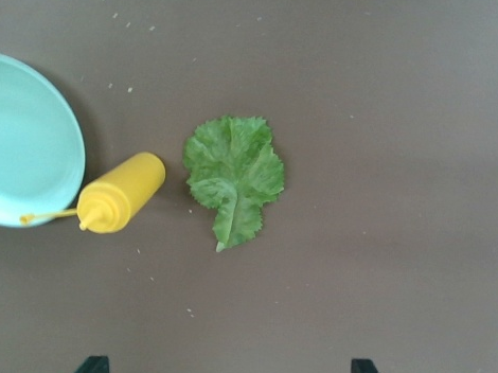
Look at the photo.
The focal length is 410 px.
**Question:** In standard pixel coordinates, does the green lettuce leaf at [231, 161] have a smaller x-coordinate than the yellow squeeze bottle at [111, 200]?
**Answer:** No

**Question:** Which direction, left or right, is a sideways-moving arm going if it passes over the yellow squeeze bottle at [111, 200] before the green lettuce leaf at [231, 161]?
**Answer:** Right

